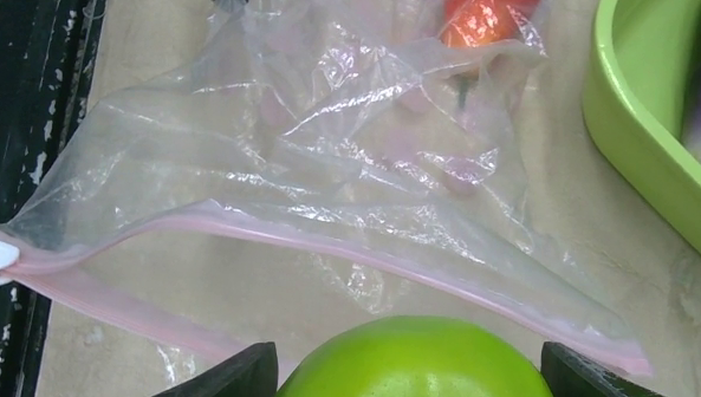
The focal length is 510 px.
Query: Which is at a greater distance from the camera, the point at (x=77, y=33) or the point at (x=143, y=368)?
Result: the point at (x=77, y=33)
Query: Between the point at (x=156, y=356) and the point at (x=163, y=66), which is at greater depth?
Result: the point at (x=163, y=66)
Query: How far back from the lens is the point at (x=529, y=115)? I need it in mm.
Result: 315 mm
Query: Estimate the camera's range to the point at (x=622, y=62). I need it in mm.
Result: 321 mm
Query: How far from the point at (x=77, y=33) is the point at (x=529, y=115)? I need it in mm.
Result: 277 mm
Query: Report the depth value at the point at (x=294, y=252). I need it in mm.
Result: 293 mm
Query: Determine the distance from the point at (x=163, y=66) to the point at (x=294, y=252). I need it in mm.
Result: 139 mm
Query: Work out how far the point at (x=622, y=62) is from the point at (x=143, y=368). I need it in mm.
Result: 339 mm
